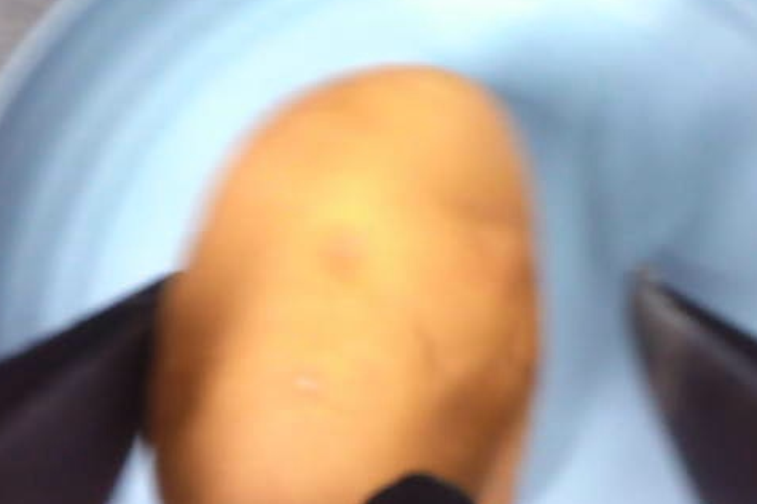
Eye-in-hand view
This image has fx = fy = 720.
distance from fingertips to the potato? Reply in plain English. -> Around 1.8 in to the potato.
How much more must the gripper move forward for its fingers to be level with the plate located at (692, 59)? Reply in plain English. -> About 1.2 in, forward only.
Should the end effector go left or right so it's aligned with the plate? Reply in plain English. -> It's right for the plate.
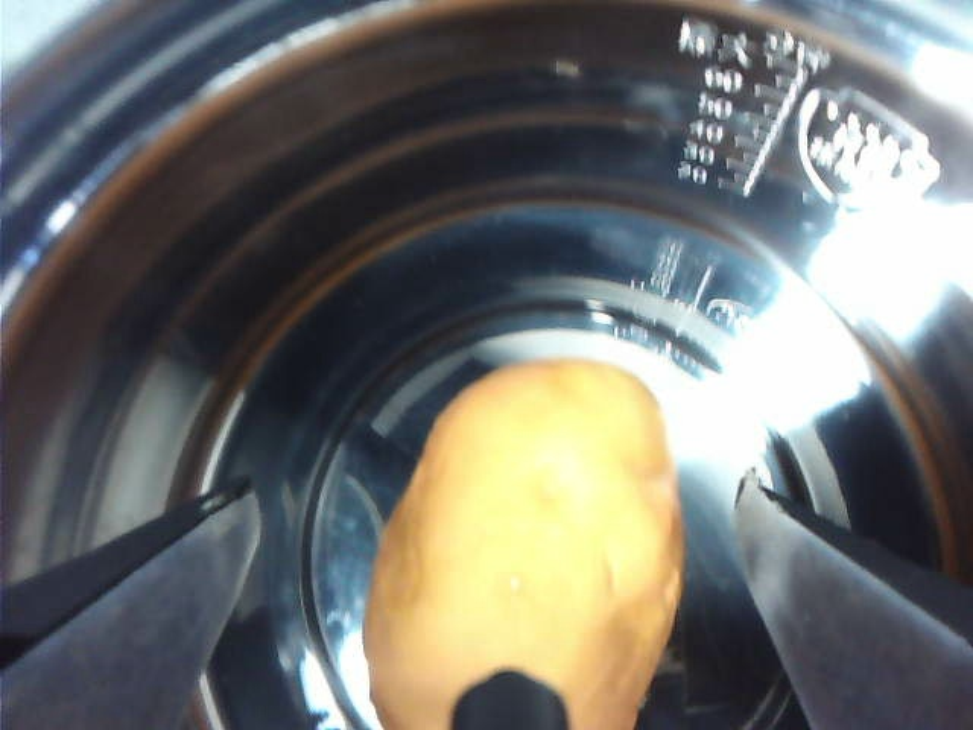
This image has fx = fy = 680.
distance from fingertips to the potato? Reply in plain English. -> Around 0.7 in to the potato.
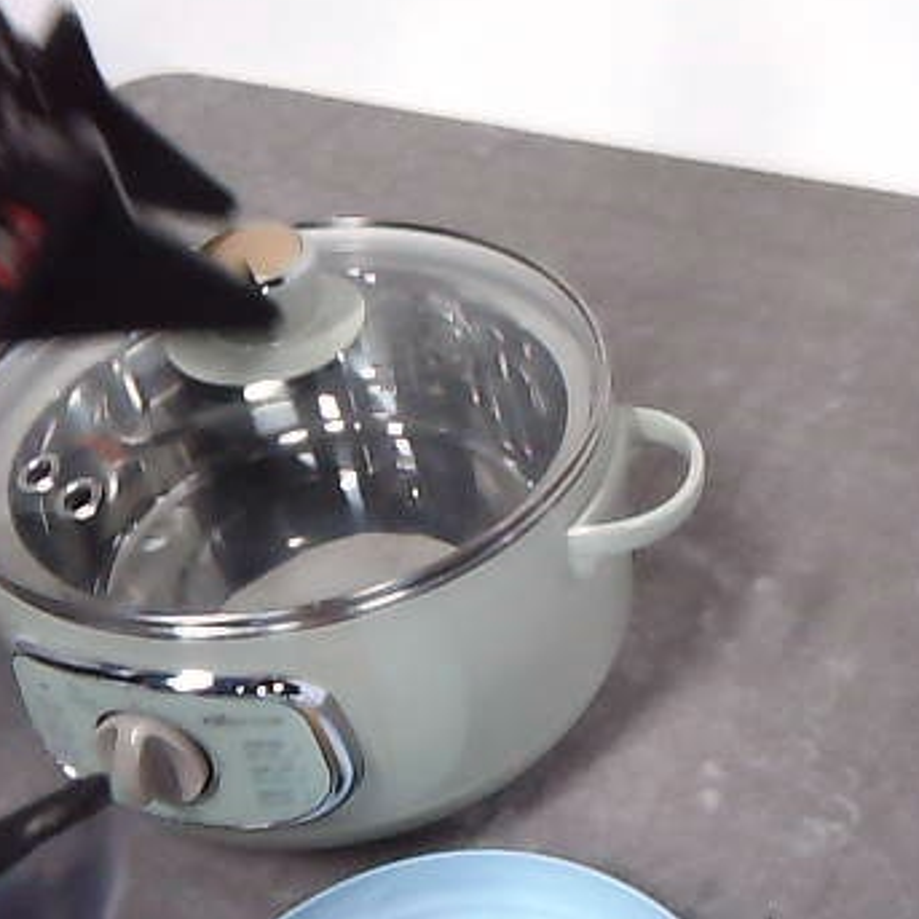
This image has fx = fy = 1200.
distance from fingertips to the knob? Reply in plain English. -> Around 11.2 in to the knob.
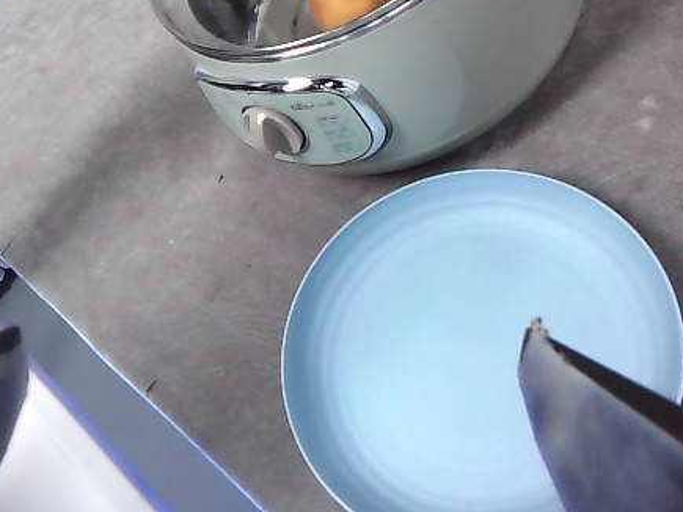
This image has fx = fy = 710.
distance from fingertips to the knob? Reply in plain English. -> Around 10.8 in to the knob.
